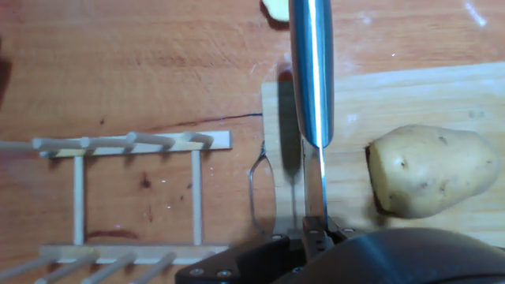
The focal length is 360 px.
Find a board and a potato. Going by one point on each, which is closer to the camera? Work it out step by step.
Board: pixel (446, 97), depth ~ 36.9 cm
Potato: pixel (434, 164), depth ~ 30.7 cm
Depths: 30.7 < 36.9
Closer: potato
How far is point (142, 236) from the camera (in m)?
0.400
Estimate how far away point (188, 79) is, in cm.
40.6
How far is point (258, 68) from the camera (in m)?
0.401
